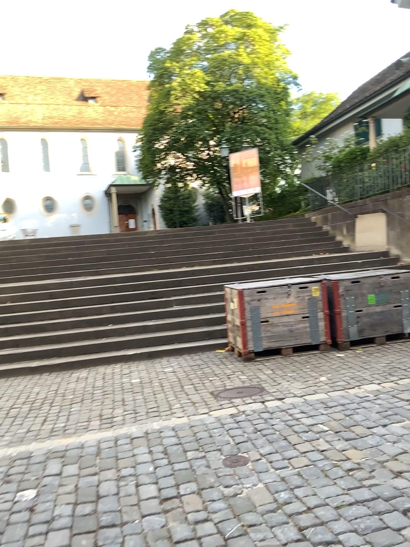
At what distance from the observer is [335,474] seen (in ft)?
9.10

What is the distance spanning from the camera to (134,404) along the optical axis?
180 inches

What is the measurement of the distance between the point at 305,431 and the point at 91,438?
1.76 metres

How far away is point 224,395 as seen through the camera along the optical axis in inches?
181

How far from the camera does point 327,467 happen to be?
2869 mm

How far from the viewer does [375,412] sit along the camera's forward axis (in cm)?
373

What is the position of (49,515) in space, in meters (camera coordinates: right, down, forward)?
(-0.89, 1.43, 2.62)

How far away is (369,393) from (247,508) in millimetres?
2142

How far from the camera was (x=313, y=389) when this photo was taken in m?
4.51

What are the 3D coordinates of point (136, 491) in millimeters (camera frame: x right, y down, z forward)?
(-418, 1386, 2811)

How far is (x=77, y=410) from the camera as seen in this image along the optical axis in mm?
4543

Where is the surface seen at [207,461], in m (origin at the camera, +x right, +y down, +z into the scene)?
(0.02, 1.34, 3.14)

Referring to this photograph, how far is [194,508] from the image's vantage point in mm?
2564

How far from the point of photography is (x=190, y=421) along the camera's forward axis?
3.98 meters
